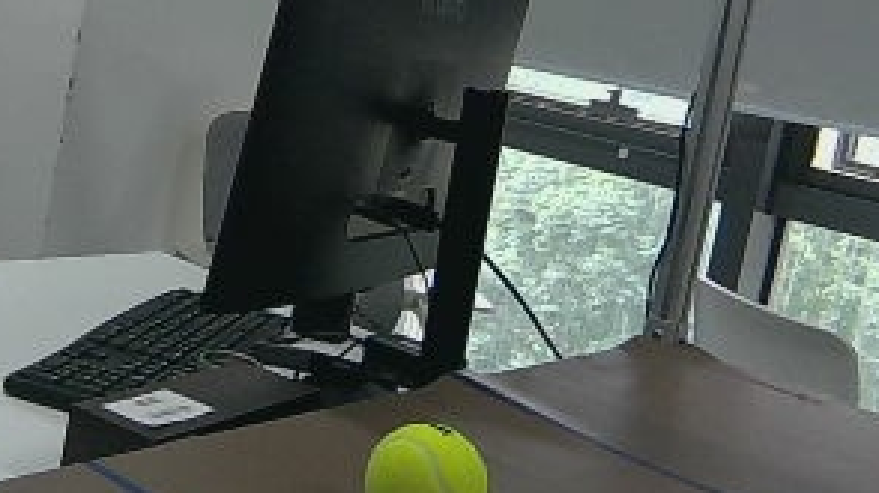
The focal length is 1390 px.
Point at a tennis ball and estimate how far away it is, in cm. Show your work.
Pixel: (423, 482)
Edge pixels: (366, 487), (485, 487)
Apparent span = 485 − 366 = 119 px
Real span ≈ 6.6 cm
Distance = focal length × real span / apparent span = 1390 × 6.6 / 119 = 77.1 cm
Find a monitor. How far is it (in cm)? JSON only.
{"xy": [372, 141], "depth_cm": 122.3}
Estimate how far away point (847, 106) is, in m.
2.570
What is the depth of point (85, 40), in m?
2.448
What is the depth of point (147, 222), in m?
2.660
